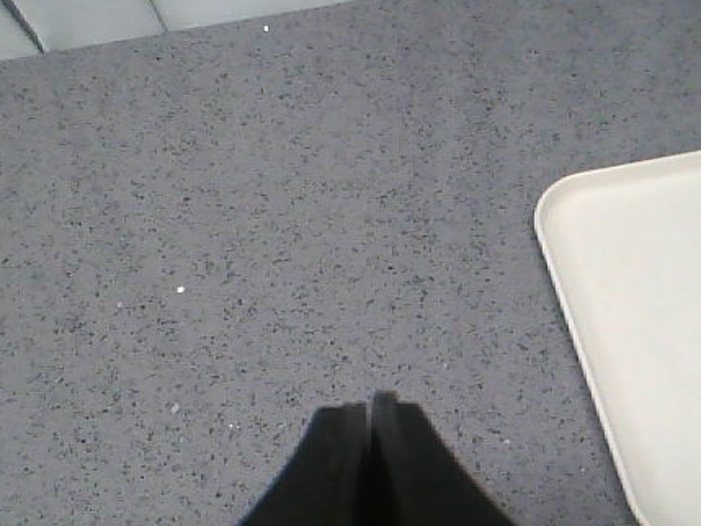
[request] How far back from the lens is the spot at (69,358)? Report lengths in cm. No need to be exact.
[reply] Roughly 45 centimetres from the viewpoint.
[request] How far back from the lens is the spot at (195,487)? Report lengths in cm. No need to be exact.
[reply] I'd estimate 40 centimetres.
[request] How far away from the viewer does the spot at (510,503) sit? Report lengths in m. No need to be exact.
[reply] About 0.38 metres.
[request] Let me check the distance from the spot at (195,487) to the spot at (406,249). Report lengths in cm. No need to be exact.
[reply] That's roughly 17 centimetres.
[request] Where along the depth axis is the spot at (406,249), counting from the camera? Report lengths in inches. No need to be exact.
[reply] It's roughly 18 inches from the lens.
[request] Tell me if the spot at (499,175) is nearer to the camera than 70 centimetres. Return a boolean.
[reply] True
